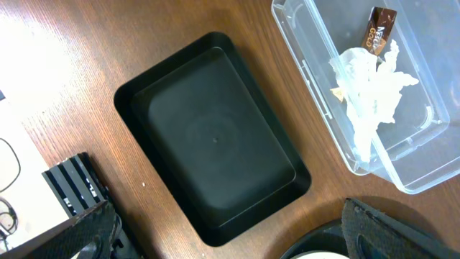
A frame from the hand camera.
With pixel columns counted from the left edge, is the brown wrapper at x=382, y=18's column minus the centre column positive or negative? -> positive
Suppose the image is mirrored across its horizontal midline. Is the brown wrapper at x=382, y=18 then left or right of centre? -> right
